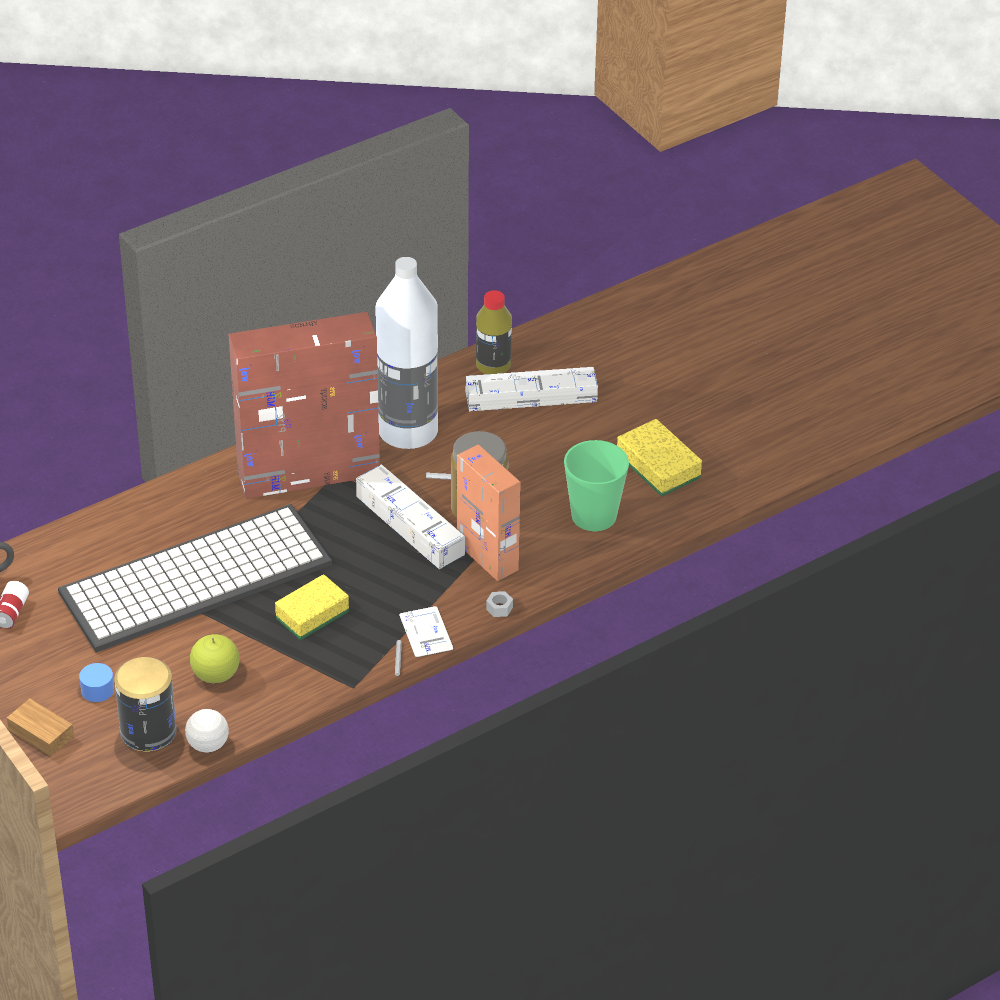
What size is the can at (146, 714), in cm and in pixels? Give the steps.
True size ≈ 12.6 cm
Opposite edges: (140, 657), (150, 750)
Apparent size = √((150 − 140)² + (750 − 657)²) = 94 px
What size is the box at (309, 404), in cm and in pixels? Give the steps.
True size ≈ 20.5 cm
Opposite edges: (234, 416), (377, 394)
Apparent size = √((377 − 234)² + (416 − 394)²) = 145 px
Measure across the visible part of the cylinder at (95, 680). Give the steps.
True size ≈ 5.2 cm
Opposite edges: (94, 663), (98, 701)
Apparent size = √((98 − 94)² + (701 − 663)²) = 38 px
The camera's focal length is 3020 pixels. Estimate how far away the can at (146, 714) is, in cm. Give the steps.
Distance from the camera = focal length × true size ÷ apparent size = 3020 × 12.6 ÷ 94 = 404.8 cm
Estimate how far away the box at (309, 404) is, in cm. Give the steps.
Distance from the camera = focal length × true size ÷ apparent size = 3020 × 20.5 ÷ 145 = 427.0 cm
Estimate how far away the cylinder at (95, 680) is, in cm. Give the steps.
Distance from the camera = focal length × true size ÷ apparent size = 3020 × 5.2 ÷ 38 = 413.3 cm
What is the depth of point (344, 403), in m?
4.25
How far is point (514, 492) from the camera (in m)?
4.11
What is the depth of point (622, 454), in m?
4.25
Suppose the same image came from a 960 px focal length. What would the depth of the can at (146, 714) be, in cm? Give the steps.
Distance from the camera = focal length × true size ÷ apparent size = 960 × 12.6 ÷ 94 = 128.7 cm
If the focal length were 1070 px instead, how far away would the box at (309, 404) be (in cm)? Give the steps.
Distance from the camera = focal length × true size ÷ apparent size = 1070 × 20.5 ÷ 145 = 151.3 cm
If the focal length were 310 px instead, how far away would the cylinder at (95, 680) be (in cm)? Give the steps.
Distance from the camera = focal length × true size ÷ apparent size = 310 × 5.2 ÷ 38 = 42.4 cm
